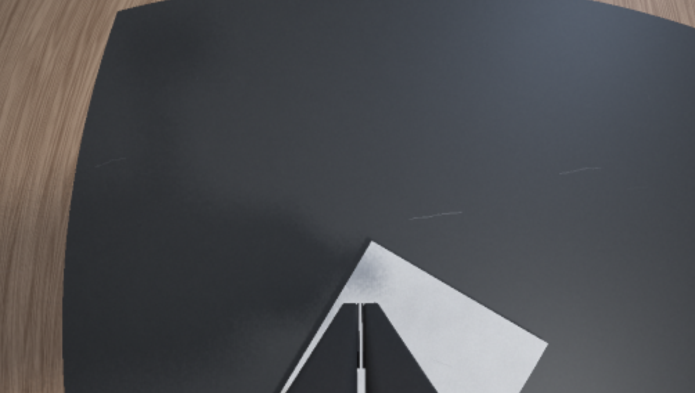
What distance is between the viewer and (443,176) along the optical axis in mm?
192

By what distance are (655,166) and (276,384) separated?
23.4 cm

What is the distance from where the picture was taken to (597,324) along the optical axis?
0.553ft

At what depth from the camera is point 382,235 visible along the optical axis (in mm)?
190

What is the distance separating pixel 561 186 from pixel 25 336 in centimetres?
34.3

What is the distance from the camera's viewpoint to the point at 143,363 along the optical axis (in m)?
0.190

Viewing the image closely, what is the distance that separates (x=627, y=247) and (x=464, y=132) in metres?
0.106

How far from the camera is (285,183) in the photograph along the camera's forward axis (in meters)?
0.201

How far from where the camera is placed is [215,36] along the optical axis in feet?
0.739

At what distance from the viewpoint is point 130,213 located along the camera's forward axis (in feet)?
0.682

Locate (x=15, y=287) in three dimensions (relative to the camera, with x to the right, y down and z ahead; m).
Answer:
(-0.232, 0.057, 0.212)

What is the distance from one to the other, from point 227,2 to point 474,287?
0.219 metres

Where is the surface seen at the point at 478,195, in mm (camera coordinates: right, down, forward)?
(63, -1, 189)

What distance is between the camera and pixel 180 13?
23.3 centimetres

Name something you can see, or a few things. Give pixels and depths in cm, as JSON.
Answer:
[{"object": "tile", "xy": [442, 342], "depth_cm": 17.2}]
